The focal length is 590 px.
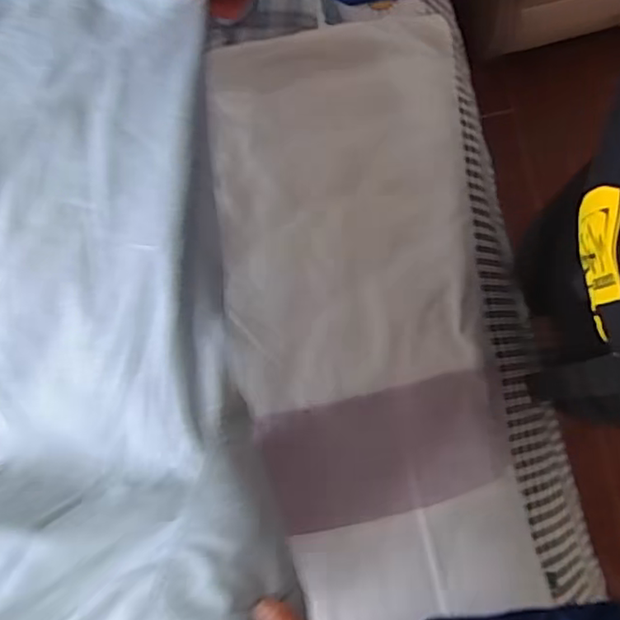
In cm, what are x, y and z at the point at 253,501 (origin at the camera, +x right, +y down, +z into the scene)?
(-4.1, 14.7, 47.0)

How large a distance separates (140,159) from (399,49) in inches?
13.54

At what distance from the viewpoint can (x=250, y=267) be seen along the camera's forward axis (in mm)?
663

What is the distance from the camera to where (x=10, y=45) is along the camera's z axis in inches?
22.25

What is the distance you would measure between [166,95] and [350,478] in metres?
0.410

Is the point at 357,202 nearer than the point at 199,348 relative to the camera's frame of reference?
No

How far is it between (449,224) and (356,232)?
109mm

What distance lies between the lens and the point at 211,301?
49.7 centimetres

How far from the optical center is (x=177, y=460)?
477mm

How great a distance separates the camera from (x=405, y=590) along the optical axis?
636 millimetres

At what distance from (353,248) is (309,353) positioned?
0.124 m

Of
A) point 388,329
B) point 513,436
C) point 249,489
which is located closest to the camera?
point 249,489

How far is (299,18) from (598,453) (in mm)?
1121

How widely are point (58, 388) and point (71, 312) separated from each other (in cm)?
6.5

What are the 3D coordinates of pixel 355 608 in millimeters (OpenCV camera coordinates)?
(50, 305, 619)

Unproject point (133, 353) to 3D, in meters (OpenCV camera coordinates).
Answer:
(-0.139, 0.033, 0.490)

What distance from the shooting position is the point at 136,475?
48.3cm

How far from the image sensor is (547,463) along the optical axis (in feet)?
2.460

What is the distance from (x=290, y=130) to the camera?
0.665 meters

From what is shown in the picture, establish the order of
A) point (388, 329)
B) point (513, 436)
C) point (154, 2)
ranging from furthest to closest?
1. point (513, 436)
2. point (388, 329)
3. point (154, 2)

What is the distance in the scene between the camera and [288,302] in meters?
0.654
